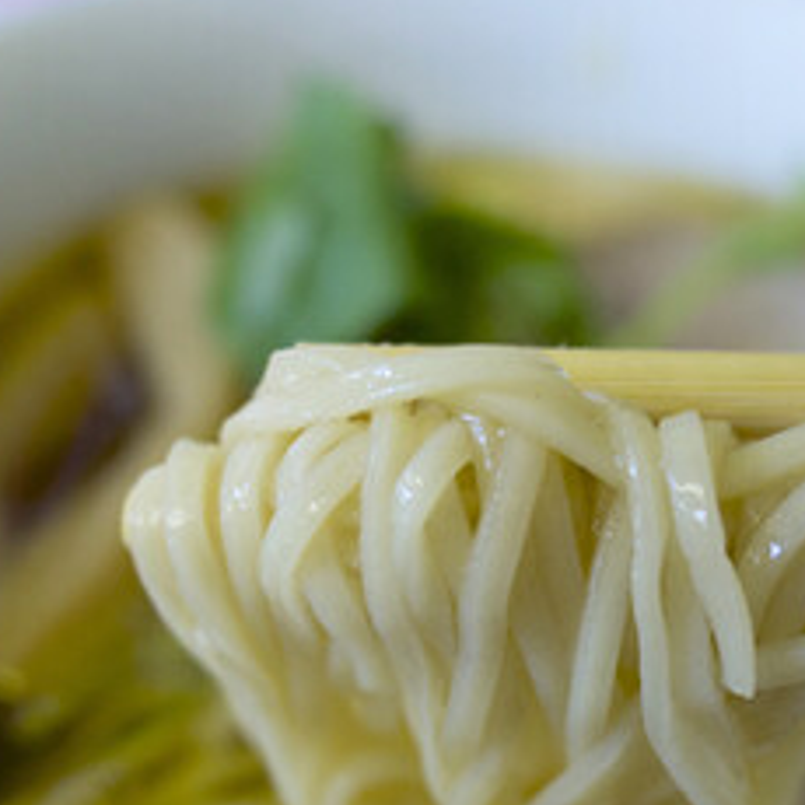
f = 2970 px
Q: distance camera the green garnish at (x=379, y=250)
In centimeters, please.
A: About 30.7cm.
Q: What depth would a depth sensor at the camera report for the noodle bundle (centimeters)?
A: About 23.5cm.
